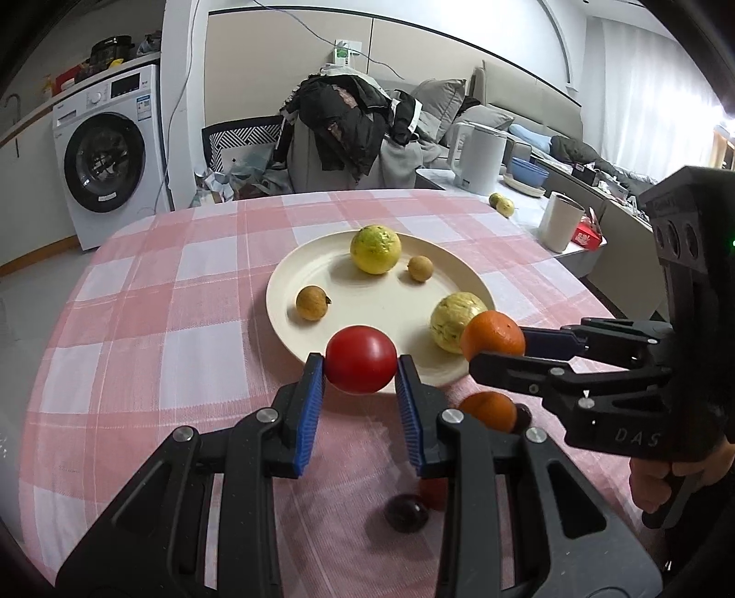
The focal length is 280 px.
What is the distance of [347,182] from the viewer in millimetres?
1117

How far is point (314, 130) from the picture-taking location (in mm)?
935

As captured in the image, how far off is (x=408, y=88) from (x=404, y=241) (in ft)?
6.242

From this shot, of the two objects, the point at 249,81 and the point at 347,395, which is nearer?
the point at 347,395

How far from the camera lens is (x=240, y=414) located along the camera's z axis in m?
0.165

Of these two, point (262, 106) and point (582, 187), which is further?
point (262, 106)

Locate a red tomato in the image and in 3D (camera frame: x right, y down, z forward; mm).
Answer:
[360,359], at (0, 28, 110)

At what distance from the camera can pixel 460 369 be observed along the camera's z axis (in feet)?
0.621

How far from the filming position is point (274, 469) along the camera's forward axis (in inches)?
2.61

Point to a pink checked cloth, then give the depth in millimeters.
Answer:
(160, 331), 205 millimeters

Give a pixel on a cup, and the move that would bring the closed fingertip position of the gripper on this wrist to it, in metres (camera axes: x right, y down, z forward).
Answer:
(561, 221), offset (0.490, -0.197, 0.413)

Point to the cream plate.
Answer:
(321,341)

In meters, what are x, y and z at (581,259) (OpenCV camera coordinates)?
(0.693, -0.092, 0.679)

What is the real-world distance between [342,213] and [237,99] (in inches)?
60.90

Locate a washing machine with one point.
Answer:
(110, 152)

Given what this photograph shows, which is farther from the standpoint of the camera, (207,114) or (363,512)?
(207,114)

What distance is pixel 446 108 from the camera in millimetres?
1289

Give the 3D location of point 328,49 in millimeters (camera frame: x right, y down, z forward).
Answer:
(-192, -1483, 1282)

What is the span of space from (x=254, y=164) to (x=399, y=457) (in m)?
1.803

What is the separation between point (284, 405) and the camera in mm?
88

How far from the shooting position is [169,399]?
0.161 m

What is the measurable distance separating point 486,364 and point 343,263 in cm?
19.1

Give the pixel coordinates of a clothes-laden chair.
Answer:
[348, 134]
